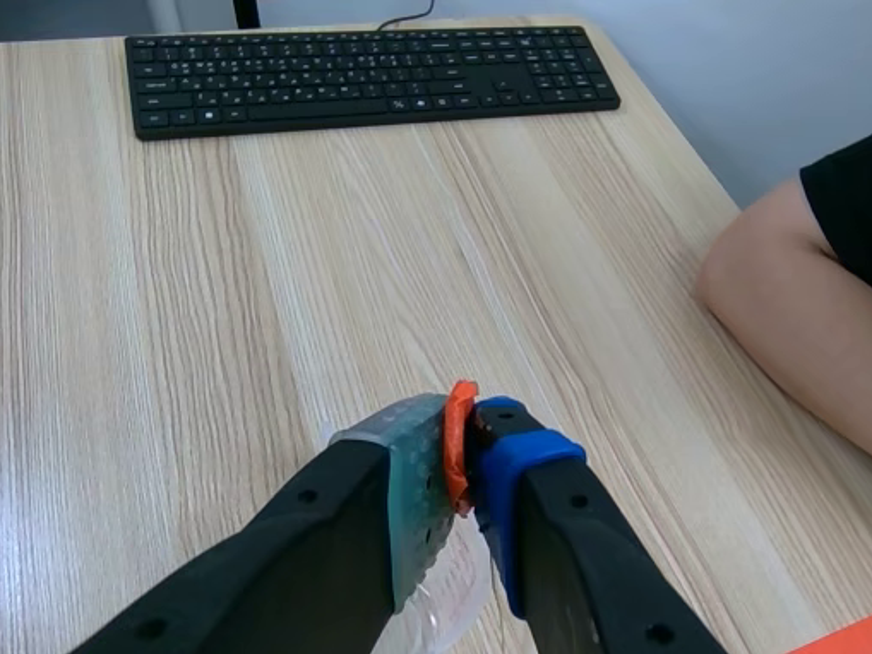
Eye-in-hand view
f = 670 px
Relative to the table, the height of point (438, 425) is 25.5 centimetres.
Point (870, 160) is 13.3 centimetres above the table.
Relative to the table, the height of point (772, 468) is 0.0 centimetres.
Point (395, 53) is 1.8 centimetres above the table.
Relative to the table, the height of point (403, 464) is 26.3 centimetres.
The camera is 36.0 centimetres above the table.
